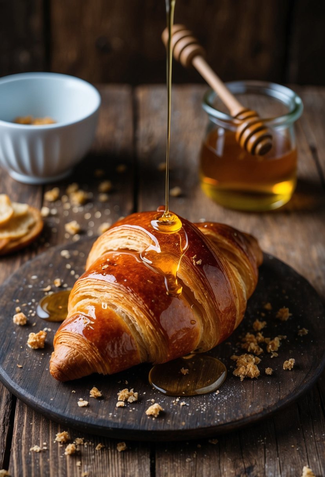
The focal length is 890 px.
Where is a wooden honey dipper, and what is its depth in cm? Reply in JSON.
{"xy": [246, 116], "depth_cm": 68.6}
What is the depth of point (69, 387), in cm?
53.5
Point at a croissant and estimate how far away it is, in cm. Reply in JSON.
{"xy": [144, 302], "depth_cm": 53.3}
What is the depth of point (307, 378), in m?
0.543
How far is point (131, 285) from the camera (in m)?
0.538
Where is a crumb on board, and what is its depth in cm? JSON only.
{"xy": [246, 366], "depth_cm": 54.8}
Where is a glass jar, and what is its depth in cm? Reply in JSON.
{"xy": [241, 166], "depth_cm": 70.4}
